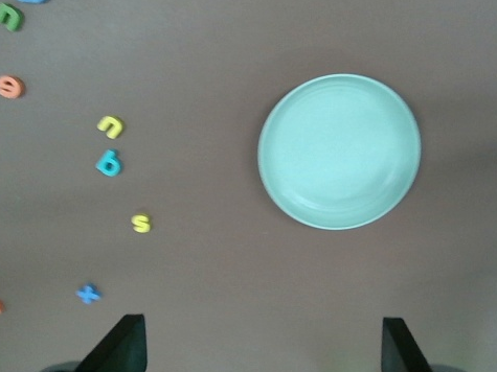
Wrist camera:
Q1. how much further does the gripper need to advance to be level with the blue plate near (339, 156)
A1. About 366 mm.

Q2. up or down in the picture so the gripper points at the blue plate near (339, 156)
A2. Up.

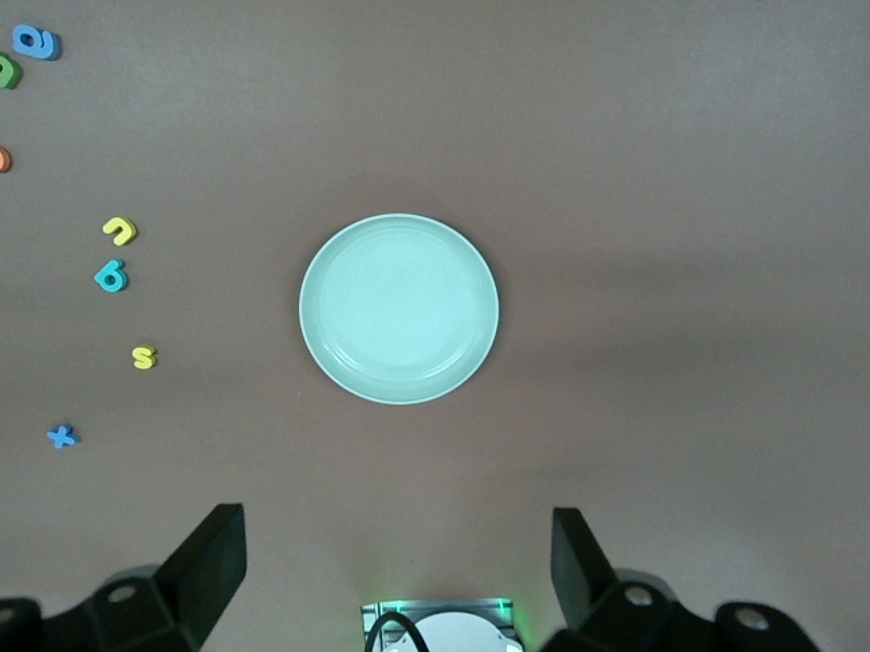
Q3. how much further does the gripper need to advance to be level with the blue plate near (397, 298)
A3. About 388 mm.

Q4. up or down in the picture so the gripper points at the blue plate near (397, 298)
A4. Up.

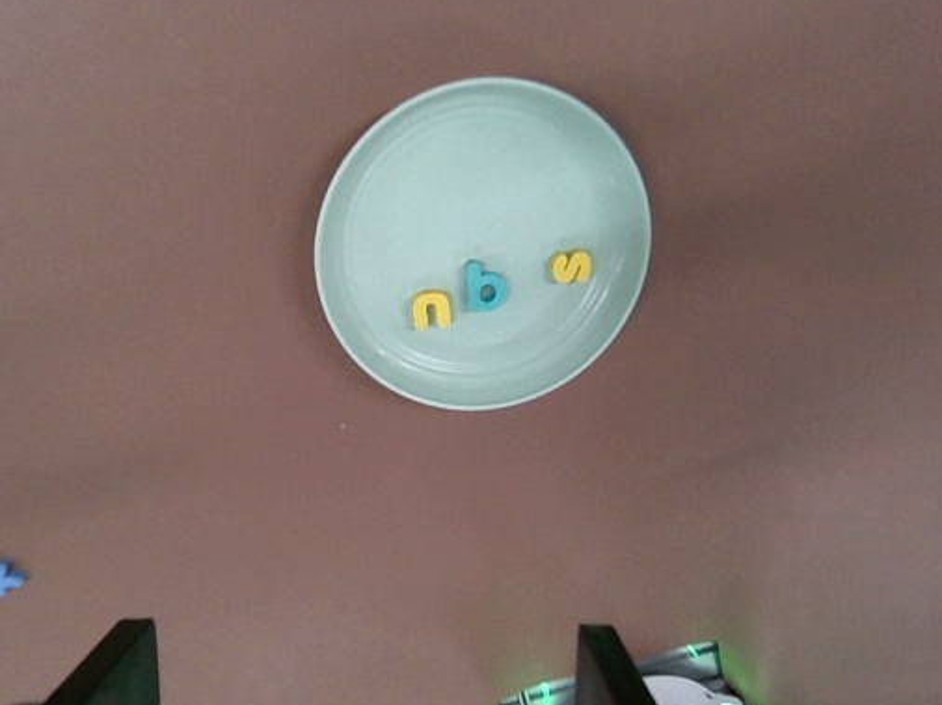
Q5. how much further does the gripper need to advance to be level with the yellow letter near (427, 300)
A5. About 293 mm.

Q6. up or down in the picture so the gripper points at the green plate near (501, 175)
A6. Up.

